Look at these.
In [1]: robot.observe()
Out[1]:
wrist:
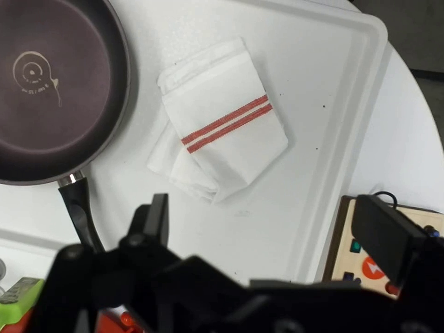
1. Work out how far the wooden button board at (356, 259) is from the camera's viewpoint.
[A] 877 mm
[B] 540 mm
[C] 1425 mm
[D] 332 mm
B
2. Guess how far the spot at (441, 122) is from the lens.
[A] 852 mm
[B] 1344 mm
B
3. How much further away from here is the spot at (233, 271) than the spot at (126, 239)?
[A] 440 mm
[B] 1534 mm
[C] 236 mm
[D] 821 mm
A
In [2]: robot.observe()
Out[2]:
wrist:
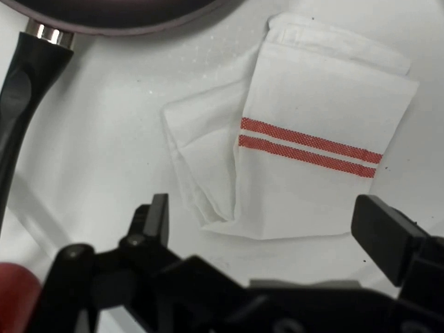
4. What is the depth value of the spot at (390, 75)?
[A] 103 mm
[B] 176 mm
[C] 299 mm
C
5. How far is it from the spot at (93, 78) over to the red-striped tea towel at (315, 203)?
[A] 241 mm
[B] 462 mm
A
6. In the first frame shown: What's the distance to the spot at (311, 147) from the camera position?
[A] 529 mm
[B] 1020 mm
A
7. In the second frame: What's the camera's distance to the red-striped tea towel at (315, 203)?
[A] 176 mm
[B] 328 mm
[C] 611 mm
B
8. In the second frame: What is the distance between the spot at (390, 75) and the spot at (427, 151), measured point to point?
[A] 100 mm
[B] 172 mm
A
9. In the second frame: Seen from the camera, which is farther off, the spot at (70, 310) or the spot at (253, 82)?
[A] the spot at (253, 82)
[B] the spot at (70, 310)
A
